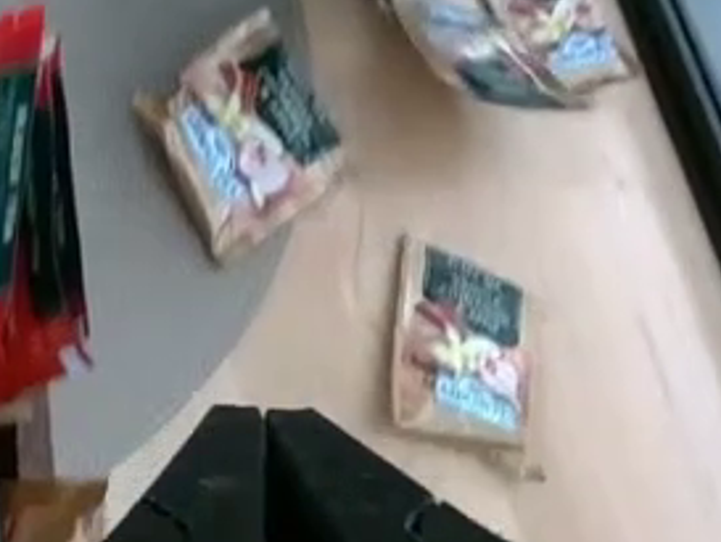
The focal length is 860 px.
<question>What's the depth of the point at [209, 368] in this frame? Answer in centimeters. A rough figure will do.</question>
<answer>25</answer>
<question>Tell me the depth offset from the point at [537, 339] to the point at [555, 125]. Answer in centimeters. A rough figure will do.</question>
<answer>6</answer>
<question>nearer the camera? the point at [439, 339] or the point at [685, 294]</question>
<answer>point at [439, 339]</answer>
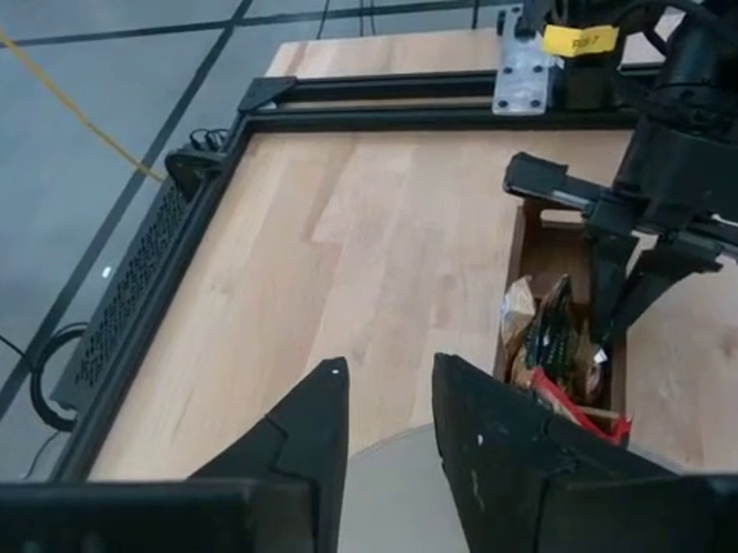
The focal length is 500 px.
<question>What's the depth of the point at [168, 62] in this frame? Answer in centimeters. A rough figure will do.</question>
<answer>242</answer>
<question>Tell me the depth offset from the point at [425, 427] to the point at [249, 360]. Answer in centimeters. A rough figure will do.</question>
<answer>6</answer>
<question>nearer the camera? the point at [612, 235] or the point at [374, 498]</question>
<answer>point at [612, 235]</answer>
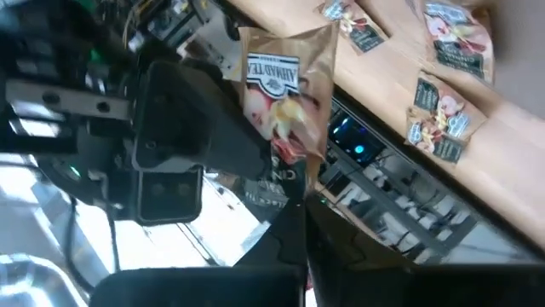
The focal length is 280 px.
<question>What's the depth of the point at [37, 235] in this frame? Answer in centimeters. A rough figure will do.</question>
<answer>252</answer>
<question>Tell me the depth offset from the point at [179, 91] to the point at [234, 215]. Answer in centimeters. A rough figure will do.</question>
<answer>337</answer>
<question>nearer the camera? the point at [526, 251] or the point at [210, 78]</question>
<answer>point at [210, 78]</answer>
